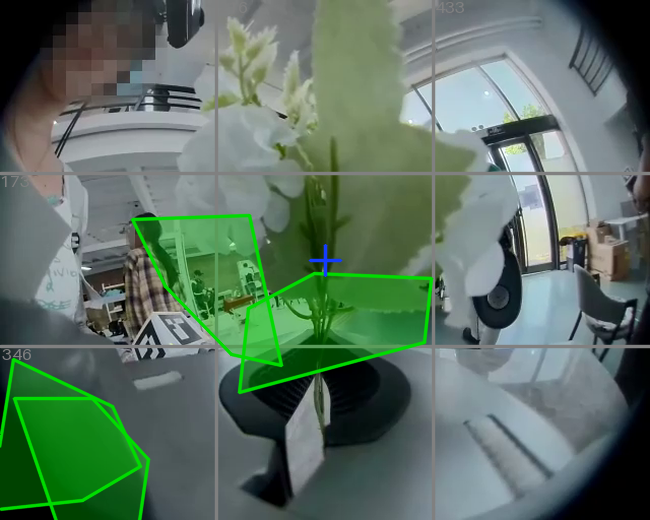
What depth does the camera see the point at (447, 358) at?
345 millimeters
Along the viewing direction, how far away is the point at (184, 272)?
986 millimeters
